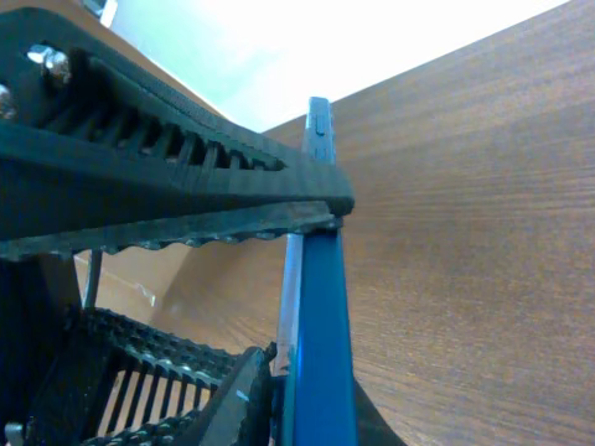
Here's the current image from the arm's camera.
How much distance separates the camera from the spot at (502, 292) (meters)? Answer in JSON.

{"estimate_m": 0.287}

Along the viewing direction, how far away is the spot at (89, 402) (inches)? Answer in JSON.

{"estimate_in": 4.7}

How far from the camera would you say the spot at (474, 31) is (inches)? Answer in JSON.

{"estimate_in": 18.5}

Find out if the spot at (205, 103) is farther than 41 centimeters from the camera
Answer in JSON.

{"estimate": true}

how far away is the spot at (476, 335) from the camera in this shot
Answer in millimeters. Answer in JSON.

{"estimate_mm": 283}

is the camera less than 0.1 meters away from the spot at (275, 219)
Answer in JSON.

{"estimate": true}

